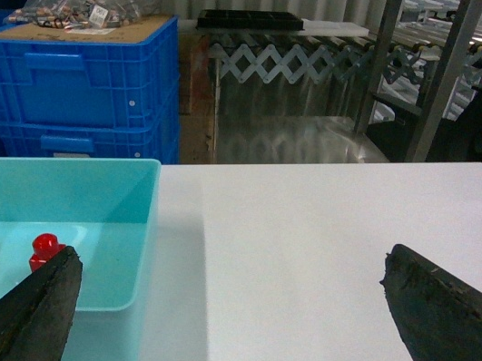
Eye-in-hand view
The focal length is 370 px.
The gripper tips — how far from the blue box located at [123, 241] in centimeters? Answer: Roughly 39.8 centimetres.
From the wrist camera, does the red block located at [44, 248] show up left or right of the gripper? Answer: Left.
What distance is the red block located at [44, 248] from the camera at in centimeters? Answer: Roughly 39.0 centimetres.
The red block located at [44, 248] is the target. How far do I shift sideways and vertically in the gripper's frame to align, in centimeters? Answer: Left 17.4 centimetres, then down 20.0 centimetres.
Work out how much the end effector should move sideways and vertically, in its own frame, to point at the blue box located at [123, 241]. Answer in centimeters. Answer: Left 10.9 centimetres, then down 25.3 centimetres.
